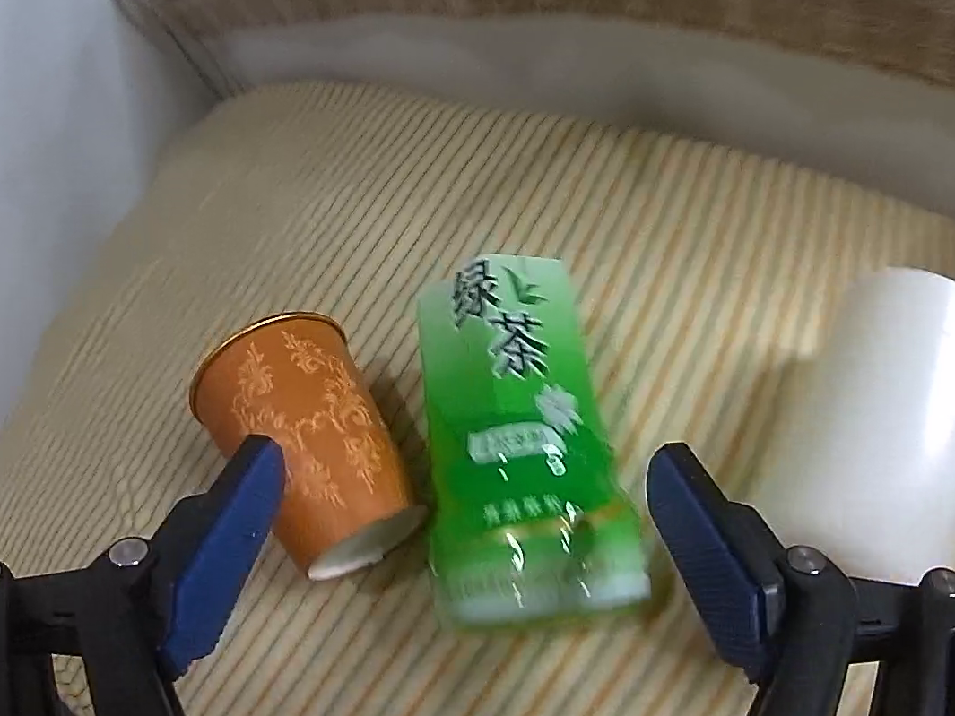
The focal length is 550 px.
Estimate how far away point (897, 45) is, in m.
0.166
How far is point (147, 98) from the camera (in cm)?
45.2
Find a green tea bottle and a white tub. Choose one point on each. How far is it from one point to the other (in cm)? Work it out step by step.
Green tea bottle: pixel (519, 459), depth ≈ 14.5 cm
White tub: pixel (892, 410), depth ≈ 11.0 cm
Difference across the image ≈ 9.9 cm
Depth difference = 14.5 - 11.0 = 3.5 cm
Total distance = √(difference across the image² + depth difference²) = √(9.9² + 3.5²) = 10.5 cm
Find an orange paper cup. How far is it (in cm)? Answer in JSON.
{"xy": [304, 430], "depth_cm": 17.7}
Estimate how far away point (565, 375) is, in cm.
16.6
